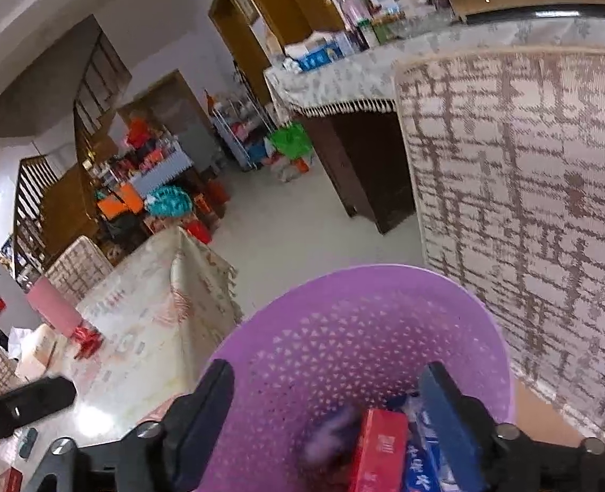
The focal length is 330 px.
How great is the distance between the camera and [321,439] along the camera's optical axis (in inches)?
10.64

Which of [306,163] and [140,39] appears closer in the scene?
[306,163]

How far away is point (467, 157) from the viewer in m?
0.33

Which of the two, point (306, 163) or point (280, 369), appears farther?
point (306, 163)

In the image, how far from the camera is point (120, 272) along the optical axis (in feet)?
2.33

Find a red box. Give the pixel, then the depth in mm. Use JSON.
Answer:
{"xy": [375, 475], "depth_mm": 218}

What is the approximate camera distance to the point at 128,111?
3915 millimetres

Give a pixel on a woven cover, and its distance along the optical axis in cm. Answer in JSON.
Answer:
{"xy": [566, 209], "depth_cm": 23.6}

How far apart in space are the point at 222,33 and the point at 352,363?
4.11 m

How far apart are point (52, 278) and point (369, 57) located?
130.6 cm

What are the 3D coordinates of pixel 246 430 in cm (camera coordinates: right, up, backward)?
(-4.8, -14.8, -23.1)

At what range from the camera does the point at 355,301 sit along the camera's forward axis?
0.26m

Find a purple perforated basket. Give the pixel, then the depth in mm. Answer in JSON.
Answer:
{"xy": [332, 316], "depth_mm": 264}

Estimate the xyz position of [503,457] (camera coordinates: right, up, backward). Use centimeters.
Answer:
(4.8, -5.0, -5.5)

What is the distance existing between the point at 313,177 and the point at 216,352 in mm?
2680

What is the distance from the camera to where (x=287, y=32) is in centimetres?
225.7

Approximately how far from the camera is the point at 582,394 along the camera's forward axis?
0.868ft

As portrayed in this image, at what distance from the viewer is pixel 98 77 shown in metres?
3.79

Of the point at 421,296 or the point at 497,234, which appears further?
the point at 497,234

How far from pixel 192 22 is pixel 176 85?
101.5 centimetres
